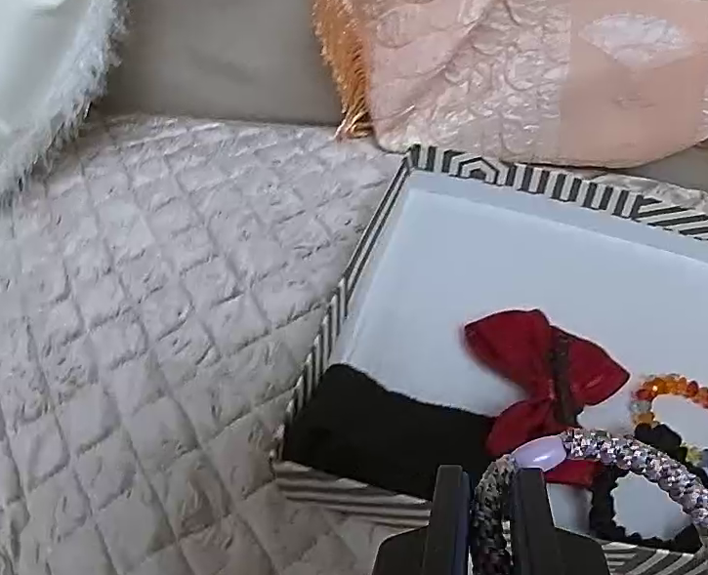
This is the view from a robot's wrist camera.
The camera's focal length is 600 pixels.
Question: Need the closer of the red bow at (547,371) and the spot at (565,311) to the camera.
Answer: the red bow at (547,371)

Question: From where this photo was taken, how far away is the spot at (392,500)?
Answer: 8.4 inches

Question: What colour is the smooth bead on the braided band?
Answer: Pale purple

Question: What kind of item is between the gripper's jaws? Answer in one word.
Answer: Band

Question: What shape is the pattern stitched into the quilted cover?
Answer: The stitching forms a grid of diamond shapes.

